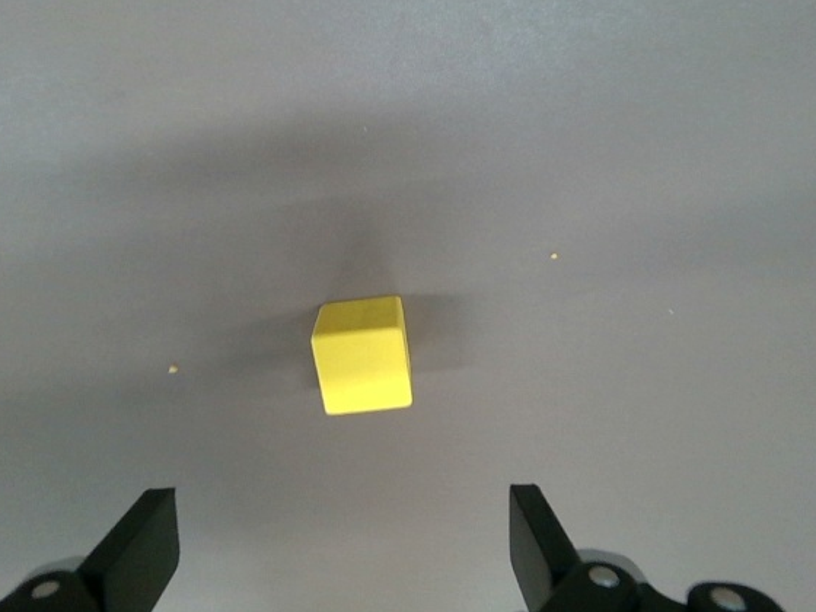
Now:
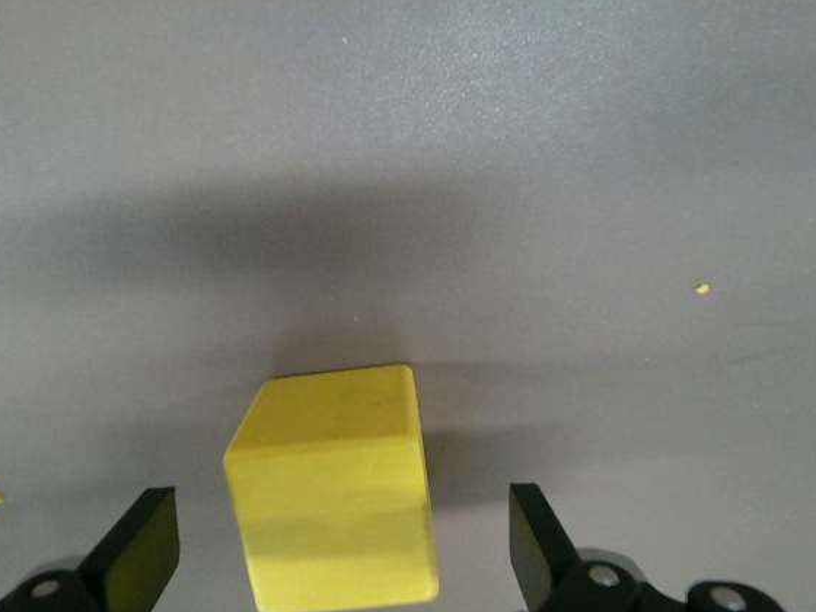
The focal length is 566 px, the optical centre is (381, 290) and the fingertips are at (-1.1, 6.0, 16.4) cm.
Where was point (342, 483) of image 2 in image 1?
[366, 349]
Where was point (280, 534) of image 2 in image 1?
[337, 374]
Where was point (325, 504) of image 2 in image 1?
[358, 360]
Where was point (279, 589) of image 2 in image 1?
[336, 401]
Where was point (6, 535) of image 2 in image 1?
[183, 396]
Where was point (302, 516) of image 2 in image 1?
[347, 365]
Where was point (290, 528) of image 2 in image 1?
[342, 371]
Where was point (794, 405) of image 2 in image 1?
[605, 317]
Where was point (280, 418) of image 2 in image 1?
[334, 321]
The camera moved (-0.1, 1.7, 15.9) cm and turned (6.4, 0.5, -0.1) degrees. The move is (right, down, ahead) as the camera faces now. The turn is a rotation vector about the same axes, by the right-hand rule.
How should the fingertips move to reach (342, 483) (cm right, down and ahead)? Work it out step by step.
Match in image 1: (366, 349)
Lens distortion: small
With the camera's turn undone = (366, 349) rotated by (-6.4, -0.5, 0.1) degrees = (361, 414)
Parallax in y = 414 - 483 = -69 px
Pixels from centre = 414 - 290 = 124 px
Depth = (focal length * move down - pixels from centre * move ahead) / parallax = (566 * 1.7 - 124 * 15.9) / (-69) = (962.2 - 1971.6) / (-69) = -1009.4 / (-69) = 14.6 cm
Right of the camera = (x - centre x) * depth / focal length = (342 - 381) * 14.6 / 566 = -1.0 cm
Down from the camera = (y - centre y) * depth / focal length = (483 - 290) * 14.6 / 566 = 5.0 cm
From the fingertips = (right, down, depth) - fingertips = (-1.0, 5.0, 14.6) - (-1.1, 6.0, 16.4) = (0.1, -1.0, -1.8) cm
Would closing now pinch that exact spot? maybe
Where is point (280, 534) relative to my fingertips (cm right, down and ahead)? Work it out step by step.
Match in image 1: (337, 374)
Lens distortion: small
With the camera's turn undone = (337, 374) rotated by (-6.4, -0.5, 0.1) degrees = (331, 440)
Parallax in y = 440 - 534 = -94 px
Pixels from centre = 440 - 290 = 150 px
Depth = (focal length * move down - pixels from centre * move ahead) / parallax = (566 * 1.7 - 150 * 15.9) / (-94) = (962.2 - 2385) / (-94) = -1422.8 / (-94) = 15.1 cm
Right of the camera = (x - centre x) * depth / focal length = (280 - 381) * 15.1 / 566 = -2.7 cm
Down from the camera = (y - centre y) * depth / focal length = (534 - 290) * 15.1 / 566 = 6.5 cm
From the fingertips = (right, down, depth) - fingertips = (-2.7, 6.5, 15.1) - (-1.1, 6.0, 16.4) = (-1.6, 0.5, -1.3) cm
Would closing now pinch that exact spot? yes
